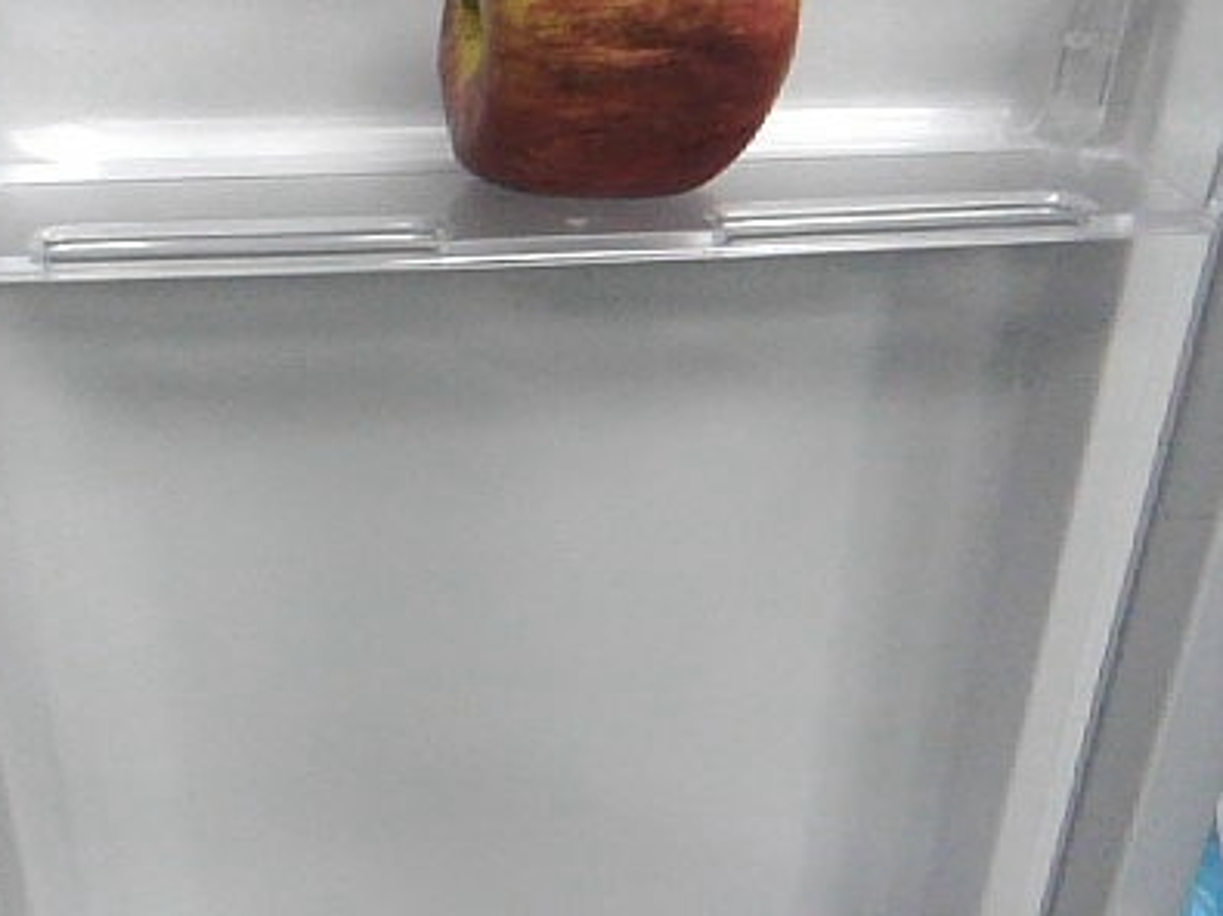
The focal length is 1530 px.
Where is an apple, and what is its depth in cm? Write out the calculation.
Position in the image: (589, 85)
Endpoints: (444, 86), (778, 86)
Size in pixels = 778 - 444 = 334 px
Actual size ≈ 6.6 cm
Distance = focal length × actual size / size in pixels = 1530 × 6.6 / 334 = 30.2 cm
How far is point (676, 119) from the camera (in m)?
0.29
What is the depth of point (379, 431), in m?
0.38
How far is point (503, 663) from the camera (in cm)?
41.8
